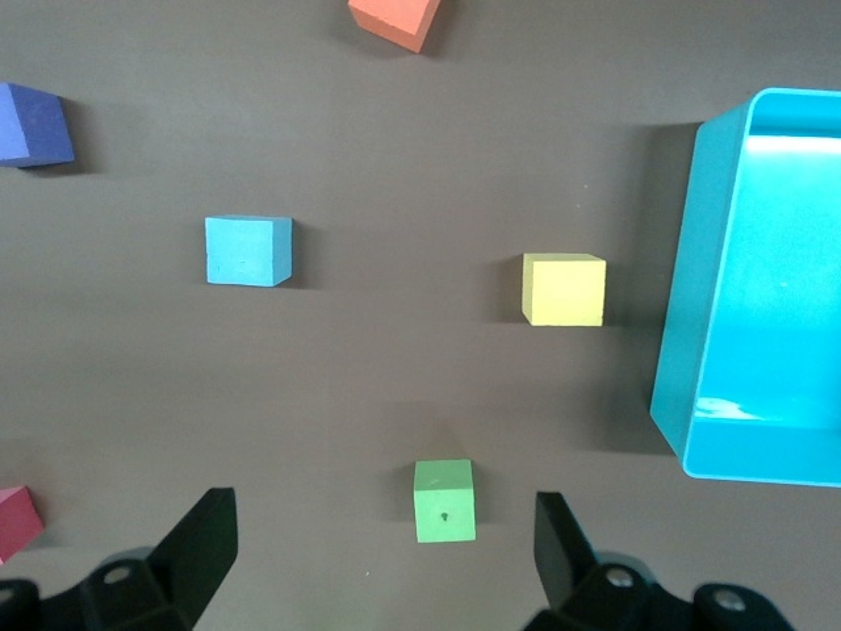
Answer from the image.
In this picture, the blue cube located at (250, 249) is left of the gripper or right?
left
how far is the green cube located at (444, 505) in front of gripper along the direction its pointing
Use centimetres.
about 32.4 cm
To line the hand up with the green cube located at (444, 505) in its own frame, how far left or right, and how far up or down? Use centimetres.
right by 3.5 cm / down by 16.6 cm
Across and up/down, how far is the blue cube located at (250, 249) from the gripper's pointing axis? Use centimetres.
left by 14.2 cm / up by 8.7 cm
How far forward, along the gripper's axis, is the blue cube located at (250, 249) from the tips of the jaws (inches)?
about 12.0 in
